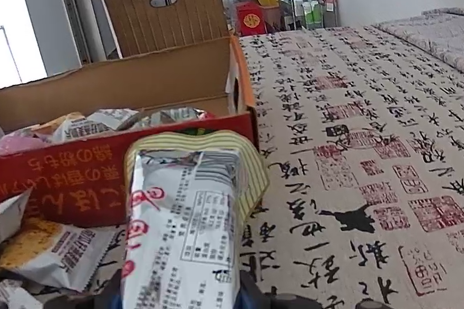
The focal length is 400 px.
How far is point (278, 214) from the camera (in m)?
0.246
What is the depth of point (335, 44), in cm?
58.4
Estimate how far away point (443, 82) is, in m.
0.385
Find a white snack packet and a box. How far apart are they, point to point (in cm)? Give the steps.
White snack packet: at (181, 268), depth ≈ 11.8 cm
Box: at (75, 179), depth ≈ 25.0 cm
Offset in the image plane ≈ 7.5 cm
Depth offset = 25.0 − 11.8 = 13.2 cm
Distance = √(offset in the image plane² + depth offset²) = √(7.5² + 13.2²) = 15.2 cm
